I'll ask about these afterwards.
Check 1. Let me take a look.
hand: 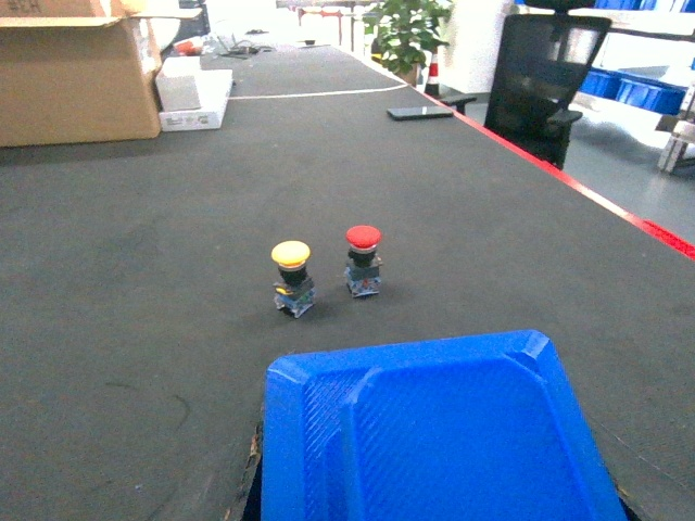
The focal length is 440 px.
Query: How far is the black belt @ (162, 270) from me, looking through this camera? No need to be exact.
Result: about 0.57 metres
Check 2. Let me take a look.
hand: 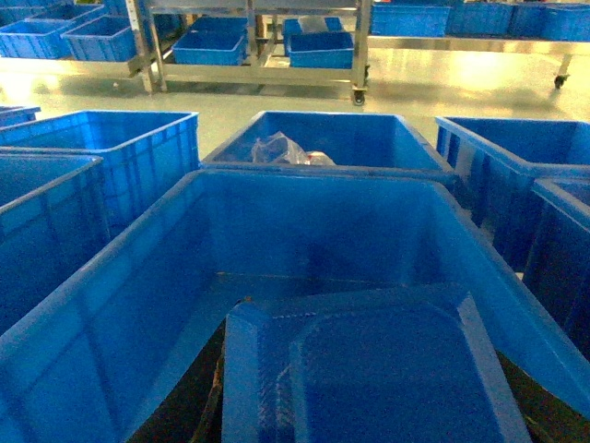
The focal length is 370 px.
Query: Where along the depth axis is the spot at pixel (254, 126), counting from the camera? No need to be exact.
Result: about 0.80 metres
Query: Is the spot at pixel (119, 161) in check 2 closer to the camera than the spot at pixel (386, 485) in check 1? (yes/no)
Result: no
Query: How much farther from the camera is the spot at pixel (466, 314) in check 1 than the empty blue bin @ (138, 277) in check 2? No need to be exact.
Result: 0.16 metres
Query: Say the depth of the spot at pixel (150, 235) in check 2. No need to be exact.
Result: about 0.35 metres
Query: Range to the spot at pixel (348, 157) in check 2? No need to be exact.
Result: about 0.94 metres
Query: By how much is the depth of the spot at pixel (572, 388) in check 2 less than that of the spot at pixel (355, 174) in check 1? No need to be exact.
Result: 0.65 metres
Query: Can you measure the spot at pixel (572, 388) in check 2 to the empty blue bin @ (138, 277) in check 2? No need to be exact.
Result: about 0.32 metres
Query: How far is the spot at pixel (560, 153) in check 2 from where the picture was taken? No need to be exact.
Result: about 0.89 metres
